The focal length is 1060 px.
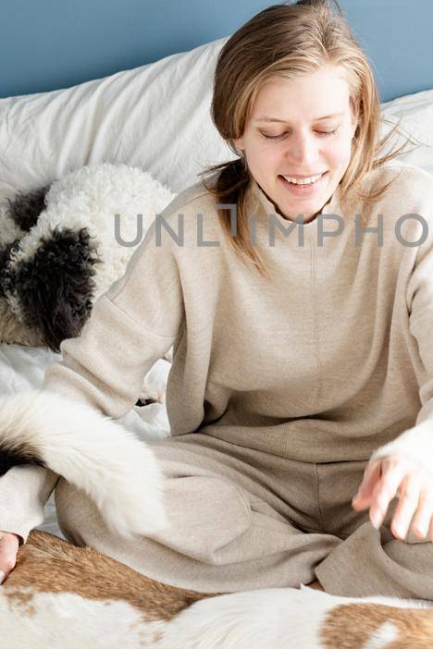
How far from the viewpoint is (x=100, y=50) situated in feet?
8.87

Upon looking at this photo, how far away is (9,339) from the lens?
91.4 inches

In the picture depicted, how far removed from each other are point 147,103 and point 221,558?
128 cm

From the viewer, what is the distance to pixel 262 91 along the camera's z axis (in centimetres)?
140

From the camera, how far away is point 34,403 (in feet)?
4.76

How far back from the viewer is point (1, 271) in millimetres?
2311

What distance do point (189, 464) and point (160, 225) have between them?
0.36m

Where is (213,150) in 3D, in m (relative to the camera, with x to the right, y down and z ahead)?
(-0.01, -0.41, 2.45)

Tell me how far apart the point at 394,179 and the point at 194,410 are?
49 cm

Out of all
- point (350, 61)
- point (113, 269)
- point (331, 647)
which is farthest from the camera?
point (113, 269)

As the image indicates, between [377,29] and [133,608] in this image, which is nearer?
[133,608]

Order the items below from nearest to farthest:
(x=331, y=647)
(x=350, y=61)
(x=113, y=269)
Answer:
(x=331, y=647)
(x=350, y=61)
(x=113, y=269)

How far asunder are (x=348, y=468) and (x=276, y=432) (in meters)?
0.13

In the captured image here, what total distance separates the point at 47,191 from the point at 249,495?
1.06m

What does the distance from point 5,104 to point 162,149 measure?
0.45 metres

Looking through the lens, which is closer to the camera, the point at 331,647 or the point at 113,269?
the point at 331,647

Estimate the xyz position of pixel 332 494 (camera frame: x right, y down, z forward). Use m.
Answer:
(0.18, 0.26, 1.66)

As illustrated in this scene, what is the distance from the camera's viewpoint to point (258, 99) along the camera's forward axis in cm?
141

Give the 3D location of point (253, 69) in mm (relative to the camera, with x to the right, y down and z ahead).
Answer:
(48, -343, 1407)

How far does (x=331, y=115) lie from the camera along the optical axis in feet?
4.62

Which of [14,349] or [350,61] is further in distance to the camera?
[14,349]

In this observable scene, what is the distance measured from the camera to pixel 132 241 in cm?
229

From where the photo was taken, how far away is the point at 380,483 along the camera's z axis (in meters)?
1.23
